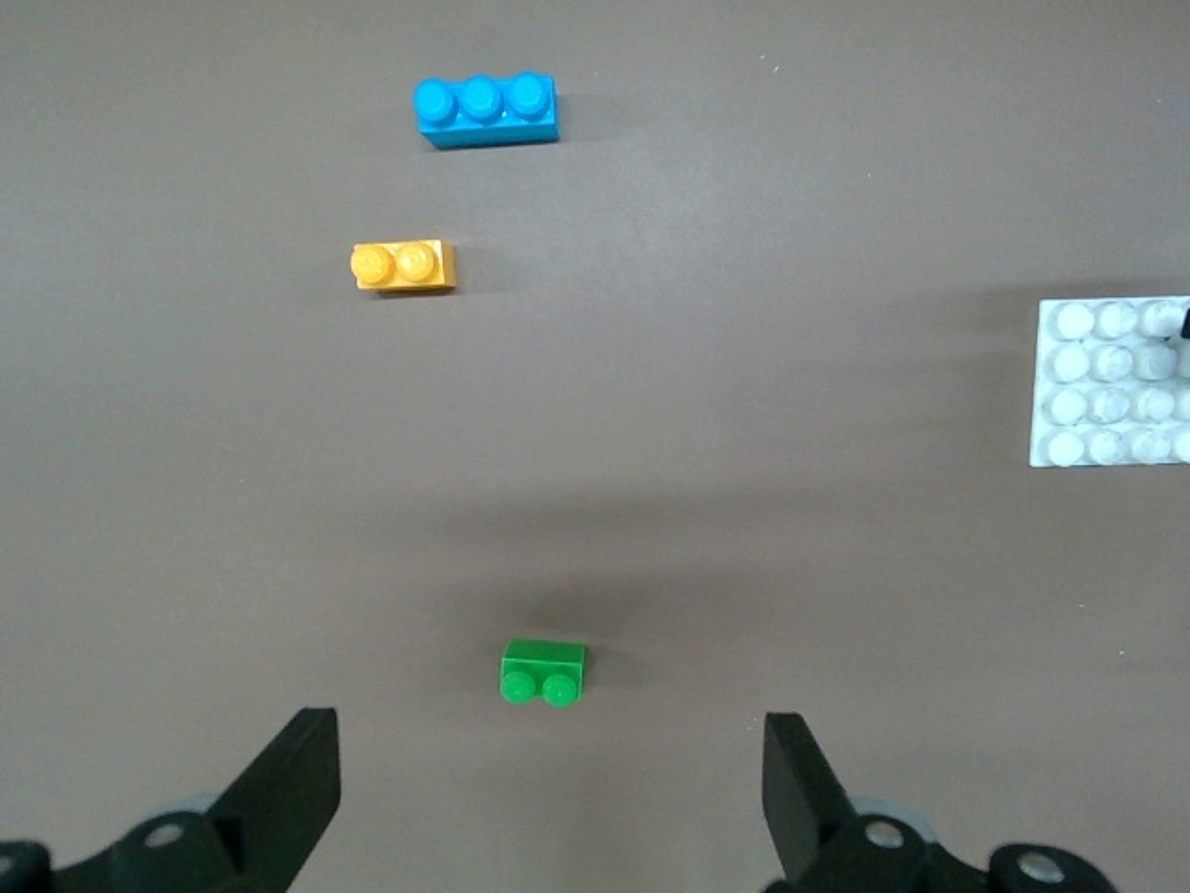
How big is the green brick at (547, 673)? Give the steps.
True size ~ 6.1 cm
Edges: (503, 670), (583, 677)
Size in the image = sqrt((583 - 503)**2 + (677 - 670)**2) = 80 px
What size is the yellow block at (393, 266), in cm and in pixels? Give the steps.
True size ~ 7.0 cm
Edges: (350, 266), (452, 266)
Size in the image = 452 - 350 = 102 px
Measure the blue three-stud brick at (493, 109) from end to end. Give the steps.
True size ~ 9.3 cm
Edges: (418, 114), (555, 105)
Size in the image = sqrt((555 - 418)**2 + (114 - 105)**2) = 137 px
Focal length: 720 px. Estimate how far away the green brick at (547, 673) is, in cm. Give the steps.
Distance from the camera = focal length * true size / size in the image = 720 * 6.1 / 80 = 54.9 cm
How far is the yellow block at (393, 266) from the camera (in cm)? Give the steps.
Distance from the camera = focal length * true size / size in the image = 720 * 7.0 / 102 = 49.4 cm
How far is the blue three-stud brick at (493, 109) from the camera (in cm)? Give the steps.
Distance from the camera = focal length * true size / size in the image = 720 * 9.3 / 137 = 48.9 cm
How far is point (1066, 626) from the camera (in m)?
0.577
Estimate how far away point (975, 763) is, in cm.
59.8
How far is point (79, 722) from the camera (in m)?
0.614
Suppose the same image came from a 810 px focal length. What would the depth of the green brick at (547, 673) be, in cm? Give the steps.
Distance from the camera = focal length * true size / size in the image = 810 * 6.1 / 80 = 61.8 cm
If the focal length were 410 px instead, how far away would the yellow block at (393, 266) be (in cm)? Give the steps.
Distance from the camera = focal length * true size / size in the image = 410 * 7.0 / 102 = 28.1 cm
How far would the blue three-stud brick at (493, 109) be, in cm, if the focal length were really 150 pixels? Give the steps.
Distance from the camera = focal length * true size / size in the image = 150 * 9.3 / 137 = 10.2 cm
